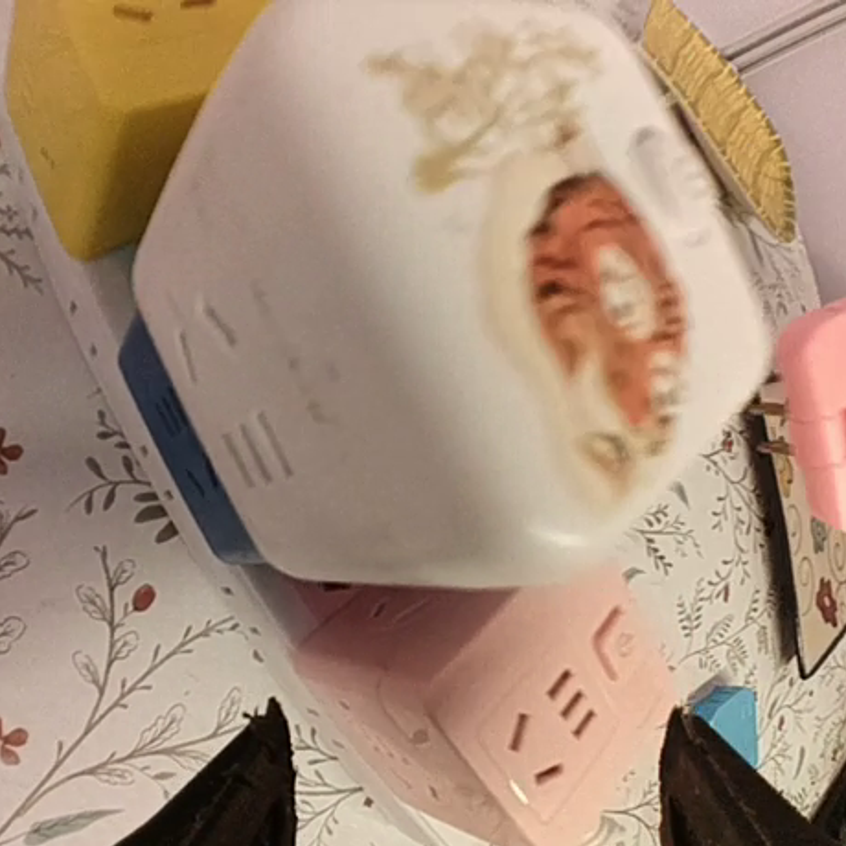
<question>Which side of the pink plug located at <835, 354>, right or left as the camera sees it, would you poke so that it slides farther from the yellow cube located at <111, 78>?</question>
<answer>left</answer>
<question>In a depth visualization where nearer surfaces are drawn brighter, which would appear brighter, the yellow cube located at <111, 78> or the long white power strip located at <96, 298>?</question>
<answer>the yellow cube</answer>
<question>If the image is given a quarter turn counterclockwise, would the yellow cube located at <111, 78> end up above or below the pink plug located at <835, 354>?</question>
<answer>below</answer>
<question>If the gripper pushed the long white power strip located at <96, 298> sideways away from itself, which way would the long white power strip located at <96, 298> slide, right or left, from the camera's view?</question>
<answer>left</answer>
